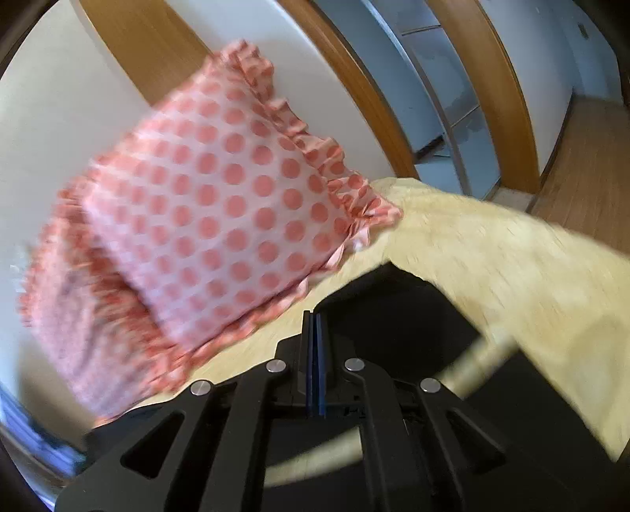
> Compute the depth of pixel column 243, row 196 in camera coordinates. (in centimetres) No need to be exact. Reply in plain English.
In this image, the depth of pixel column 243, row 196 is roughly 29 centimetres.
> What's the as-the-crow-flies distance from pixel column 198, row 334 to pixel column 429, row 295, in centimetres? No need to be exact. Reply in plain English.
Pixel column 198, row 334 and pixel column 429, row 295 sit about 33 centimetres from each other.
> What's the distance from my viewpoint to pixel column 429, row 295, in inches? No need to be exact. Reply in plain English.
Pixel column 429, row 295 sits 8 inches from the camera.
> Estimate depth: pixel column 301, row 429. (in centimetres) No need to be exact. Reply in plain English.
The range from the camera to pixel column 301, row 429 is 17 centimetres.
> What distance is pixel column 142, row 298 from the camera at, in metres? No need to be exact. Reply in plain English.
Pixel column 142, row 298 appears at a camera distance of 0.42 metres.
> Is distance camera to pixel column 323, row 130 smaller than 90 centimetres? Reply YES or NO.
YES
